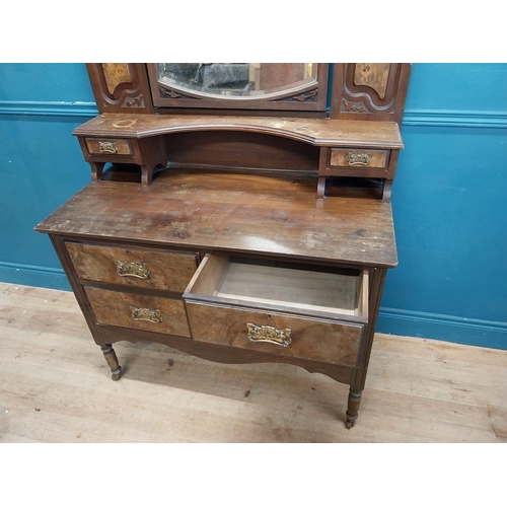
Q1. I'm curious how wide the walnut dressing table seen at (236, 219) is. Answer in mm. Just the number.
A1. 1102

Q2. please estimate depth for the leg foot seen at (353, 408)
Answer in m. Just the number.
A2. 1.680

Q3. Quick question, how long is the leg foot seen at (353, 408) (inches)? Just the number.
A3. 5.0

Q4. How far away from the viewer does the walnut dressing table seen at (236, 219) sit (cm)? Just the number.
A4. 153.6

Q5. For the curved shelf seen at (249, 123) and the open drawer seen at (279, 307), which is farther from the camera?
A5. curved shelf

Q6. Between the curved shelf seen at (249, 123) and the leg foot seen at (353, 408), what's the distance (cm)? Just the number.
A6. 97.9

